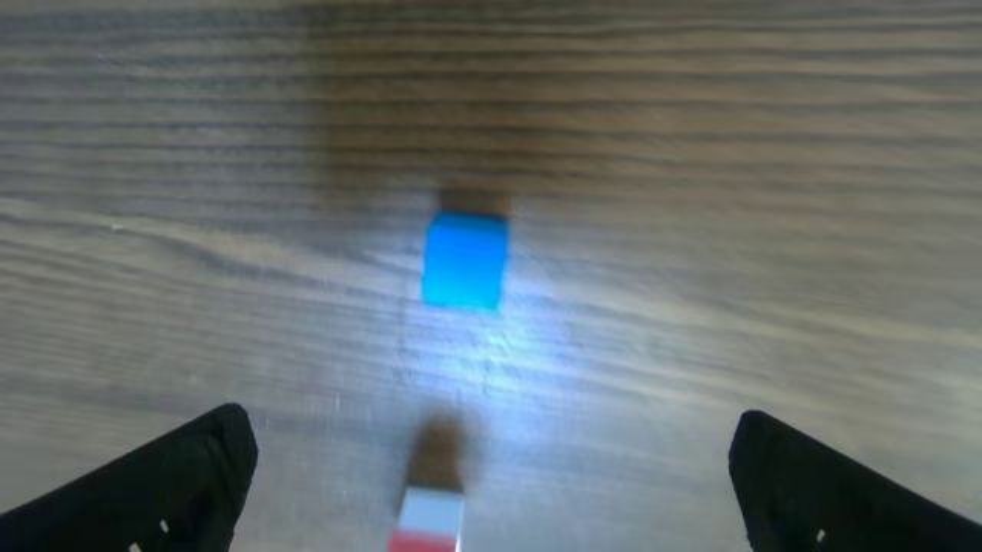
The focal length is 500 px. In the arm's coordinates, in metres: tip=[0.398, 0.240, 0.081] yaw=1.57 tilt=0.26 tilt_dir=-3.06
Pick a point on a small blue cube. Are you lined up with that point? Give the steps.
Small blue cube: pixel (465, 262)
Where the gripper would land: (498, 304)
Error right in the image ≈ -0.011 m
Error up in the image ≈ 0.022 m
Image right, in the arm's axes = (cos(yaw), sin(yaw)) = (cos(1.57), sin(1.57)) = (0.001, 1.000)
Image up, in the arm's axes = (-sin(yaw), cos(yaw)) = (-1.000, 0.001)
Move = error right × image right + error up × image up = -0.011 × (0.001, 1.000) + 0.022 × (-1.000, 0.001) = (-0.022, -0.011) m
New position = tip + move = (0.398, 0.240) + (-0.022, -0.011) = (0.376, 0.229) m
Length of the move = √((-0.022)² + (-0.011)²) = 0.025 m
Lined up (within 0.02 m)? 0.025 ≥ 0.02, so no
